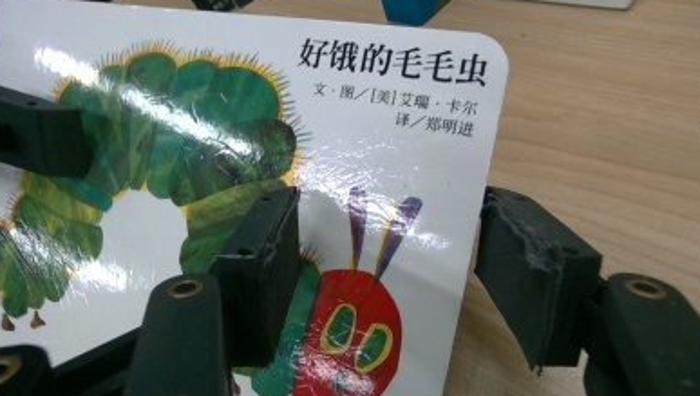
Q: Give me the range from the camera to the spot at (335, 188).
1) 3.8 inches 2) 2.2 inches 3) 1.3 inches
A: 1
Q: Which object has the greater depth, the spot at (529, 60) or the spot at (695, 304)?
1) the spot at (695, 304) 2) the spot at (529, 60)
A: 2
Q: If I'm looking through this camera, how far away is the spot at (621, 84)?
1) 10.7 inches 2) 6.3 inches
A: 2
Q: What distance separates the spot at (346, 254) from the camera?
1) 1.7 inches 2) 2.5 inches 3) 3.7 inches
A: 3
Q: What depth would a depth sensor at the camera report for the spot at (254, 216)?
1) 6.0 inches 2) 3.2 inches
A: 2
